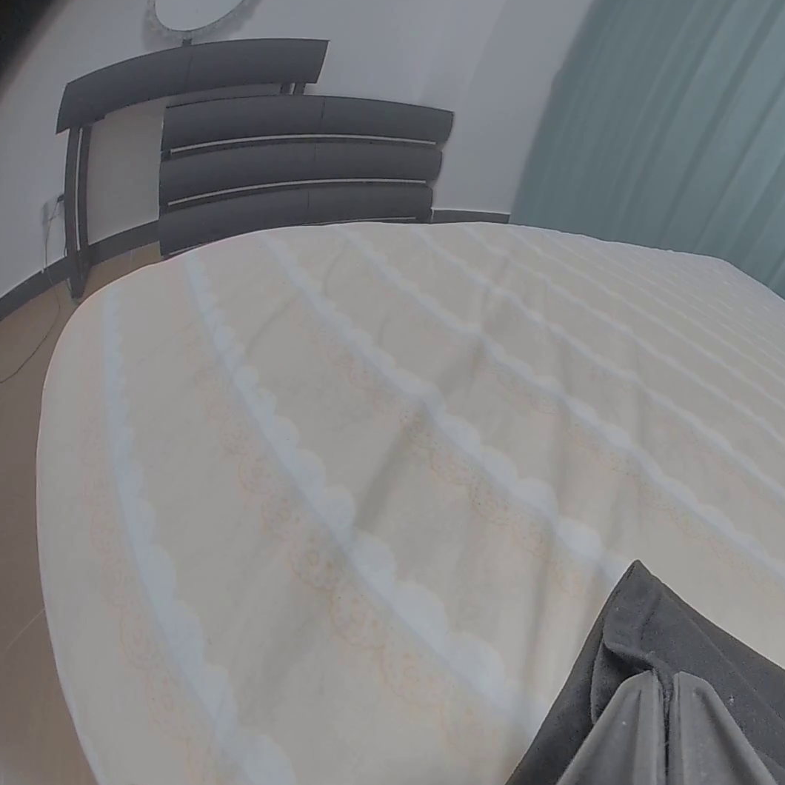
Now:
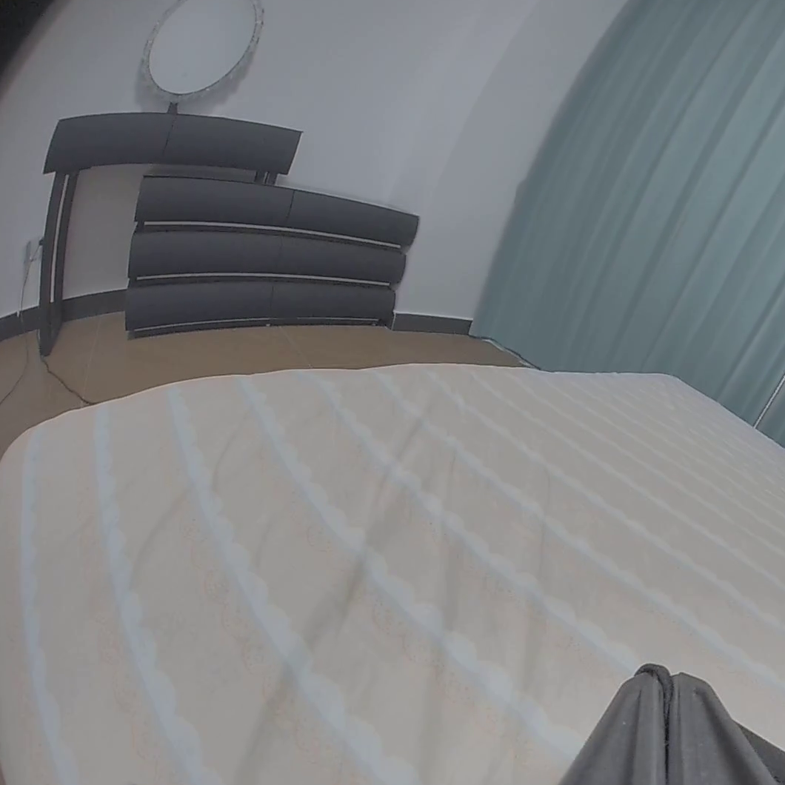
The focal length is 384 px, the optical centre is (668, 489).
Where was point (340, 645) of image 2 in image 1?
[471, 399]
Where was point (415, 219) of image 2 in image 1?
[449, 115]
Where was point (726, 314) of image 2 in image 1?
[777, 202]
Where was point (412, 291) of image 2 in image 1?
[448, 187]
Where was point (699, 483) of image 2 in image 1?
[761, 341]
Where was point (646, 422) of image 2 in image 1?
[707, 290]
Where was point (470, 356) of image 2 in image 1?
hidden
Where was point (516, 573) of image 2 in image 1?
[619, 370]
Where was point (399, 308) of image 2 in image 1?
[436, 204]
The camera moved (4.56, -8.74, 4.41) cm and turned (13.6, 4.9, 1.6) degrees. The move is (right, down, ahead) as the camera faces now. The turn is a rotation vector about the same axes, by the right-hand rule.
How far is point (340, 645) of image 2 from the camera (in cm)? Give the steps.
In image 1: (471, 399)
Lens distortion: too large to triangulate
Estimated depth ≈ 16.4 cm
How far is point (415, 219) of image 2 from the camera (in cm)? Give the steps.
In image 1: (449, 115)
Lens distortion: too large to triangulate
Estimated depth ≈ 130.2 cm
